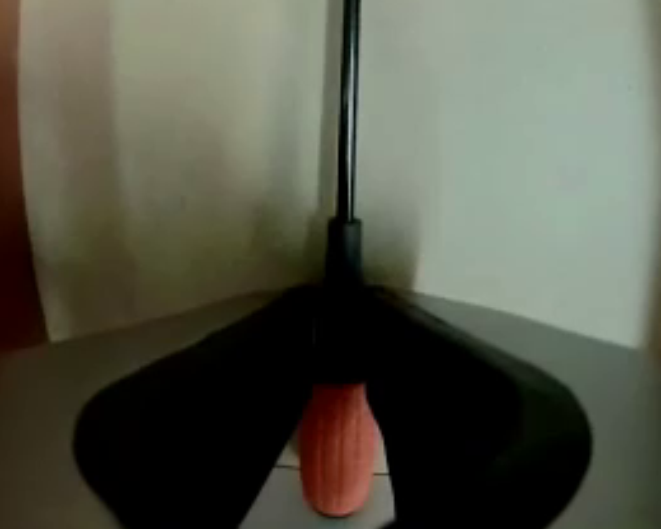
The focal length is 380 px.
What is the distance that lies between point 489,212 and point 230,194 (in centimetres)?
7.7

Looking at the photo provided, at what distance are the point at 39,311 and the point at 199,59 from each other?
131 millimetres

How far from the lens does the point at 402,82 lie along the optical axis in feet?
0.312

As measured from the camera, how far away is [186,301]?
134 mm

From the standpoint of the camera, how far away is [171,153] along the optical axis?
11.4 centimetres

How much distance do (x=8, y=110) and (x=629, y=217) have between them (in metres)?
0.220

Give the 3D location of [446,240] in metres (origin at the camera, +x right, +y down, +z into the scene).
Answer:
(0.033, -0.006, 0.111)

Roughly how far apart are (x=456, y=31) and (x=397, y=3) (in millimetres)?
18

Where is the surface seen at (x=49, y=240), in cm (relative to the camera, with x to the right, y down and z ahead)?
(-11.0, -0.2, 13.8)

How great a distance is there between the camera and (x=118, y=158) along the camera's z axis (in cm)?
11.9

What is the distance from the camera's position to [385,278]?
0.389 ft

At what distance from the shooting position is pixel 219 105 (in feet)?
0.347

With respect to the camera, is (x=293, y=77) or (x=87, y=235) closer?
(x=293, y=77)

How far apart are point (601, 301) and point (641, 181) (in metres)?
0.040

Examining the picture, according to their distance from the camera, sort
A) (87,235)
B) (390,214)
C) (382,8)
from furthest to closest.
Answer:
(87,235)
(390,214)
(382,8)

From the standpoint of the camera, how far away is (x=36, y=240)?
14.0 centimetres

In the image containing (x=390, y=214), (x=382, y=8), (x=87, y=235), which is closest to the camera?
(x=382, y=8)

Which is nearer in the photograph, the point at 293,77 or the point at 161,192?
the point at 293,77

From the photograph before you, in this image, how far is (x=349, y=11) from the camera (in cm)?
9.2

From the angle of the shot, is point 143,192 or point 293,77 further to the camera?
point 143,192

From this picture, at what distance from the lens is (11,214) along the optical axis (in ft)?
0.428

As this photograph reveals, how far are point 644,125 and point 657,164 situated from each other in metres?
0.013

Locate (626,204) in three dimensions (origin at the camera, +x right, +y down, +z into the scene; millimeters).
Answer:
(89, -11, 99)
